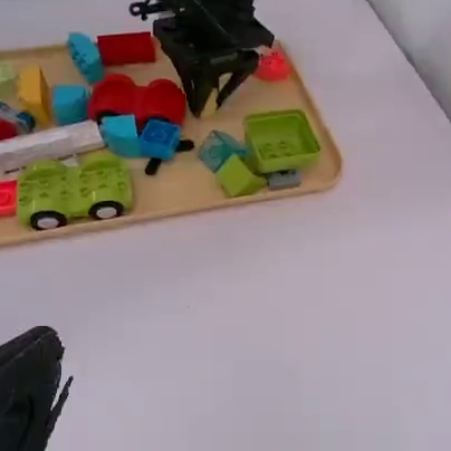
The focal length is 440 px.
Suppose the green block at (236, 178) stays put and the car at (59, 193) gets nudged toward it. Seen from the camera, does the car slide left or right?
Answer: Right
In a right-to-left scan of the image, is the car met before or after the midpoint?
Answer: After
To shift the view from the yellow block at (35, 96) toward the green block at (236, 178), should the camera pan left or right?
Answer: Right
Moving sideways, through which edge could the yellow block at (35, 96) leave the frame only after the longer trip: left or right?
Answer: Right
